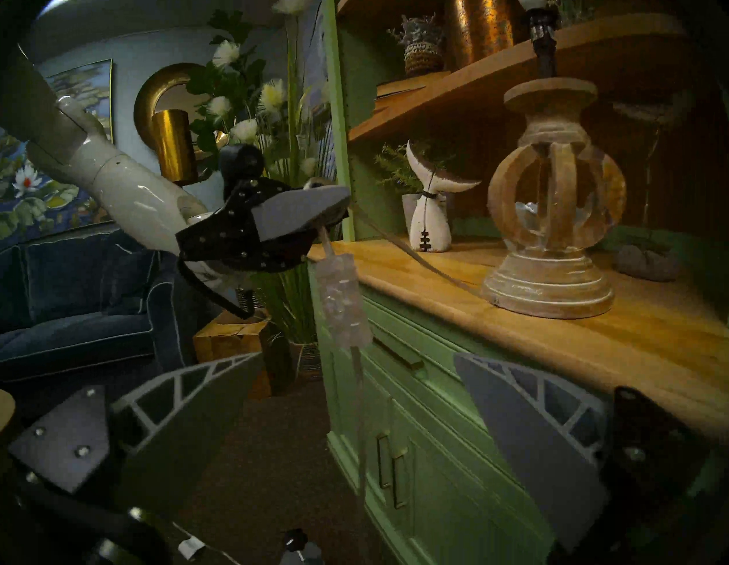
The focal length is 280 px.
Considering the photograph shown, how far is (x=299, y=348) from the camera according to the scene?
57.58 inches

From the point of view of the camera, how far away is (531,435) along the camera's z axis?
0.07 meters

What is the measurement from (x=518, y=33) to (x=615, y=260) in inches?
16.97

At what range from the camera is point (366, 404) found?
2.113 feet

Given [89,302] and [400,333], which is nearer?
[400,333]

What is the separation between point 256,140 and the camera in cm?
107.6

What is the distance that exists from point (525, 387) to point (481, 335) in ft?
0.66

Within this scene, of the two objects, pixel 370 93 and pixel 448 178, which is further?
pixel 370 93

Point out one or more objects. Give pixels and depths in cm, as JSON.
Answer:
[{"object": "block", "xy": [343, 300], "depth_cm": 17.9}]

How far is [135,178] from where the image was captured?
31.5 cm

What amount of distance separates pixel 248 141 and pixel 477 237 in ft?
3.06

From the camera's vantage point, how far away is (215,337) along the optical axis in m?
1.31

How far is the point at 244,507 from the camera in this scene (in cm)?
81.2

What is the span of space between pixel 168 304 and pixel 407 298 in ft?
4.14

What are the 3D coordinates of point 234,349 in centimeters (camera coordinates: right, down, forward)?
(-63.2, 33.0, 132.7)

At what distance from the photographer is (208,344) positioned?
131.1 centimetres

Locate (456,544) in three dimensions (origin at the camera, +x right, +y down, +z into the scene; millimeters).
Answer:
(161, 455, 410)
